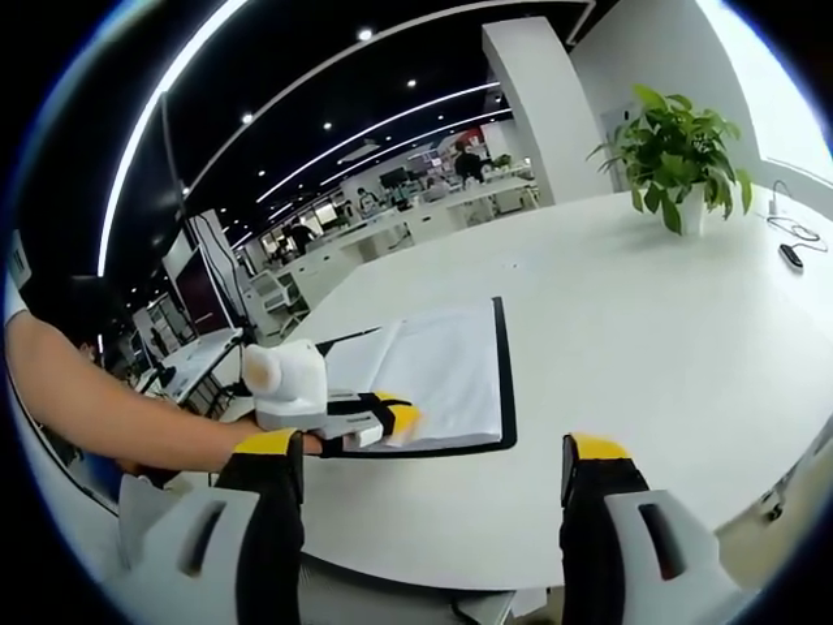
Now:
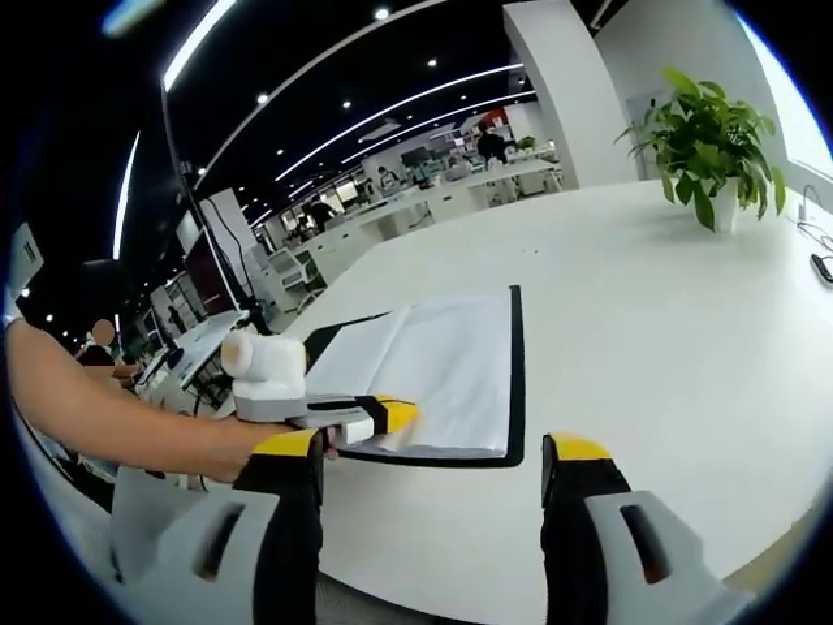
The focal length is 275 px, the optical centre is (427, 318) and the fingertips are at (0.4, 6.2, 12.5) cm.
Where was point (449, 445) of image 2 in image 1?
[447, 436]
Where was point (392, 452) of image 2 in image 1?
[396, 448]
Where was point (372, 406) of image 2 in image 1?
[378, 408]
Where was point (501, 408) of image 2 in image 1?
[494, 402]
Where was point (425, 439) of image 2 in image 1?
[426, 434]
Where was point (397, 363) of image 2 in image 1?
[393, 372]
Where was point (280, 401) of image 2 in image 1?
[305, 416]
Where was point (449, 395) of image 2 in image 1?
[446, 395]
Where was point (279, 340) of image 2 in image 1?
[302, 354]
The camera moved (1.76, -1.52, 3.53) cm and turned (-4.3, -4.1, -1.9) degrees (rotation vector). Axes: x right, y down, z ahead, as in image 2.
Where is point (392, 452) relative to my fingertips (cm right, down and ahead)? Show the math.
In image 1: (396, 448)
Lens distortion: small
Corrected for the turn = (396, 448) rotated by (4.3, 4.1, 1.9) degrees = (413, 422)
Disparity in y = 422 - 452 = -30 px
Pixels from centre = 422 - 318 = 104 px
Depth = (focal length * move down - pixels from centre * move ahead) / disparity = (275 * (-1.52) - 104 * 3.53) / (-30) = (-418 - 367.12) / (-30) = -785.12 / (-30) = 26.2 cm
Right of the camera: about -3.7 cm
Down from the camera: about 14.0 cm
From the fingertips = (right, down, depth) - fingertips = (-3.7, 14.0, 26.2) - (0.4, 6.2, 12.5) = (-4.1, 7.8, 13.7) cm
If I closed now, would that point be between the fingertips? no
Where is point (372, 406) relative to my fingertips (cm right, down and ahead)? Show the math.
In image 1: (378, 408)
Lens distortion: small
Corrected for the turn = (378, 408) rotated by (4.3, 4.1, 1.9) degrees = (396, 384)
Disparity in x = 396 - 372 = 24 px
Pixels from centre = 396 - 427 = -31 px
Depth = (focal length * move right - pixels from centre * move ahead) / disparity = (275 * 1.76 - (-31) * 3.53) / 24 = (484 - (-109.43)) / 24 = 593.43 / 24 = 24.7 cm
Right of the camera: about -5.2 cm
Down from the camera: about 8.4 cm
From the fingertips = (right, down, depth) - fingertips = (-5.2, 8.4, 24.7) - (0.4, 6.2, 12.5) = (-5.6, 2.2, 12.2) cm
If I closed now, would that point be between the fingertips? no
